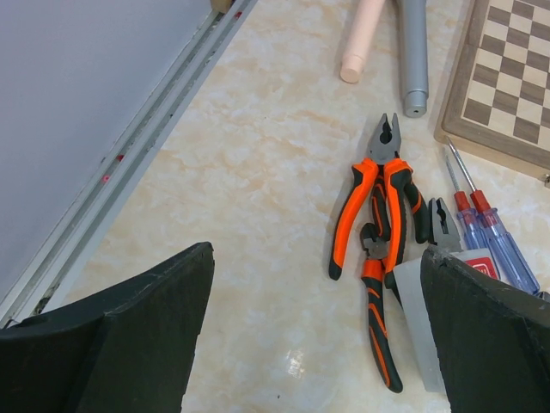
Can you estimate how far pixel <283, 212> is from the metal rail located at <114, 190>? Answer: ~19.2cm
Is the screwdrivers located at <493, 236> less than 20cm out from the lens? Answer: no
Which of pixel <119, 319> or pixel <147, 200> is the shorter distance from the camera? Answer: pixel <119, 319>
Looking at this photo, is the metal rail located at <114, 190> farther from the camera than pixel <291, 342>? Answer: yes
